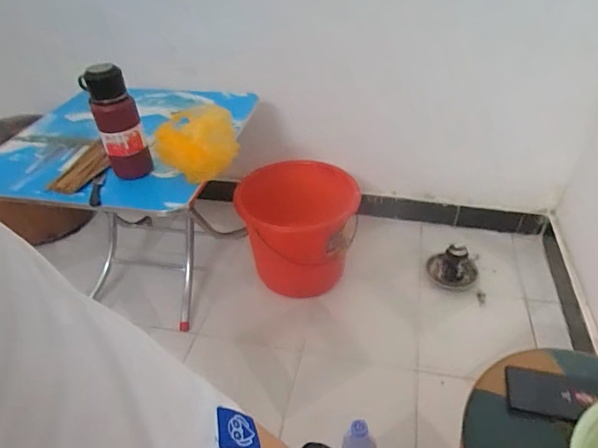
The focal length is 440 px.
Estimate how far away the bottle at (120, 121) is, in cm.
91.4
